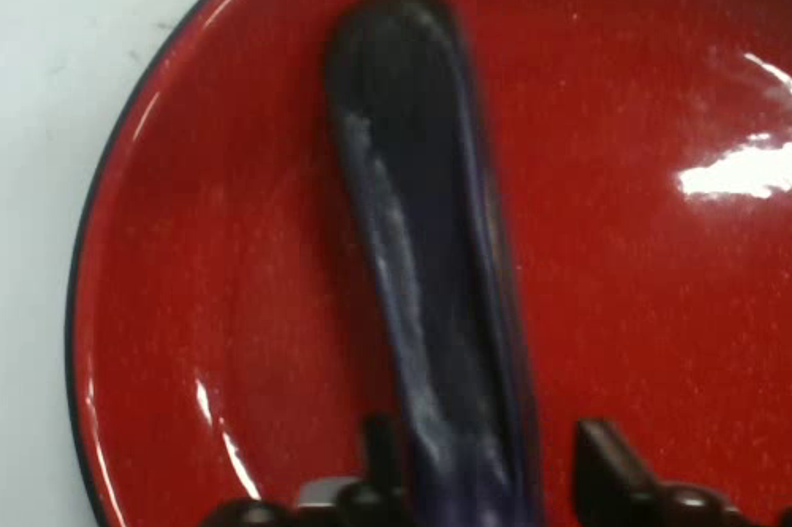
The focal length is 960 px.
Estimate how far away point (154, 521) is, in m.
0.23
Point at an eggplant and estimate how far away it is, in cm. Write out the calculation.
Position in the image: (428, 230)
Endpoints: (382, 319), (517, 290)
Apparent size = √((517 - 382)² + (319 - 290)²) = 138 px
Physical size ≈ 3.4 cm
Distance from the camera = focal length × physical size / apparent size = 960 × 3.4 / 138 = 23.7 cm
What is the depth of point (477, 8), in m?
0.26
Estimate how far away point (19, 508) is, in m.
0.26
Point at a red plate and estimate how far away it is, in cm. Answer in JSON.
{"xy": [214, 310], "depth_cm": 25.5}
